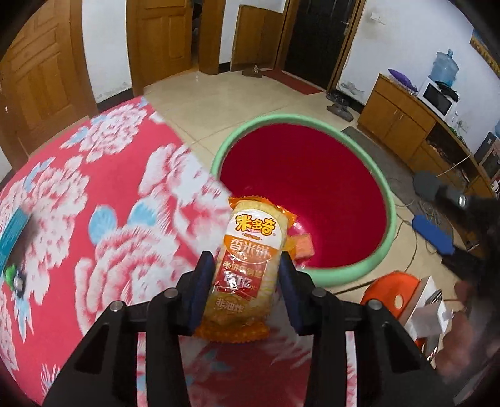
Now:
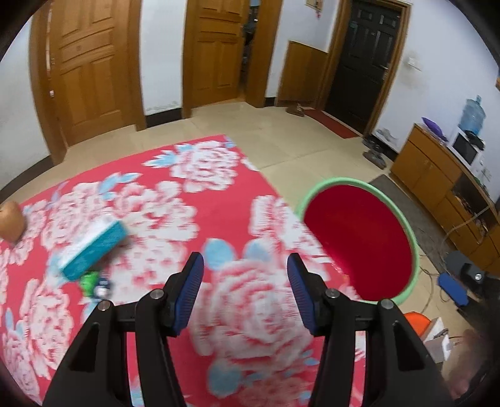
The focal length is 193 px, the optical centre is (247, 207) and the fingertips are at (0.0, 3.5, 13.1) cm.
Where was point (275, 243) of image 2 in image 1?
[166, 200]
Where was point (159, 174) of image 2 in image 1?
[69, 153]
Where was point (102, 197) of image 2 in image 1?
[25, 190]
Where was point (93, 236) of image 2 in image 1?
[4, 230]
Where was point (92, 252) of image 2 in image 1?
[5, 245]
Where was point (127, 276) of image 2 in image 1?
[34, 263]
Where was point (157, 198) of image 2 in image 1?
[62, 176]
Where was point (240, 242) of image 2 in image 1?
[127, 205]
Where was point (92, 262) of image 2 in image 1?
[7, 255]
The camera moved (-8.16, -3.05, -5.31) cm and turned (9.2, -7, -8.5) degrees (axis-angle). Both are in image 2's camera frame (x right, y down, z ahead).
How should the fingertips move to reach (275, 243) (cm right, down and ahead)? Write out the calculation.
Match in image 1: (166, 200)
Lens distortion: small
Corrected for the turn = (166, 200) rotated by (-9.2, 7, 8.5) degrees = (192, 221)
Shift in x = 192 - 275 = -83 px
Pixels from centre = 192 - 247 = -55 px
Depth = (focal length * move right - pixels from centre * move ahead) / shift = (193 * (-8.16) - (-55) * (-5.31)) / (-83) = (-1574.88 - 292.05) / (-83) = -1866.93 / (-83) = 22.5 cm
Right of the camera = (x - centre x) * depth / focal length = (275 - 247) * 22.5 / 193 = 3.3 cm
Down from the camera = (y - centre y) * depth / focal length = (243 - 207) * 22.5 / 193 = 4.2 cm
From the fingertips = (right, down, depth) - fingertips = (3.3, 4.2, 22.5) - (0.0, 3.5, 13.1) = (3.3, 0.7, 9.4) cm
Between the fingers? no
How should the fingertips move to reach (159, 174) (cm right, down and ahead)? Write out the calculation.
Match in image 1: (69, 153)
Lens distortion: too large to triangulate
Estimated depth ≈ 26.9 cm
Right of the camera ≈ -13.5 cm
Down from the camera ≈ -4.9 cm
From the fingertips = (right, down, depth) - fingertips = (-13.5, -4.9, 26.9) - (0.0, 3.5, 13.1) = (-13.5, -8.4, 13.8) cm
Between the fingers? no
